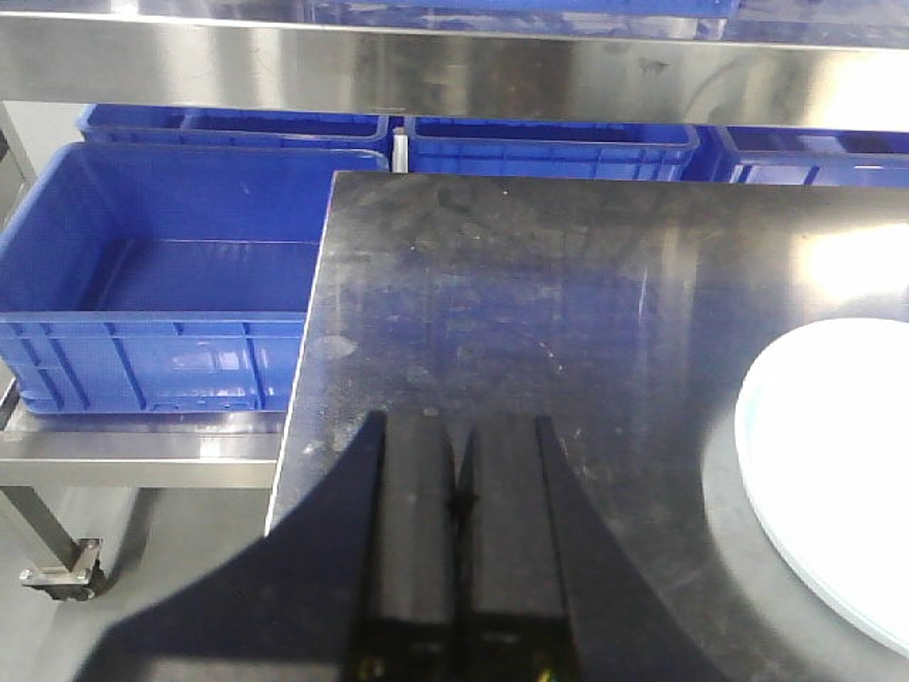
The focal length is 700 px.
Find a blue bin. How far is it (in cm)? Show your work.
Pixel: (105, 121)
Endpoints: (78, 121), (388, 135)
Span in the image = √((388 - 78)² + (135 - 121)²) = 310 px
Real span ≈ 40.9 cm
Depth = focal length × real span / span in the image = 700 × 40.9 / 310 = 92.4 cm
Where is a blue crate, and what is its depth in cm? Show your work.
Pixel: (159, 263)
Endpoints: (193, 147), (193, 411)
Span in the image = 411 - 147 = 264 px
Real span ≈ 34.3 cm
Depth = focal length × real span / span in the image = 700 × 34.3 / 264 = 90.9 cm
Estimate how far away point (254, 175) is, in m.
0.94
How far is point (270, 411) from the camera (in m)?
0.83
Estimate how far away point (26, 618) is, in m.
1.12
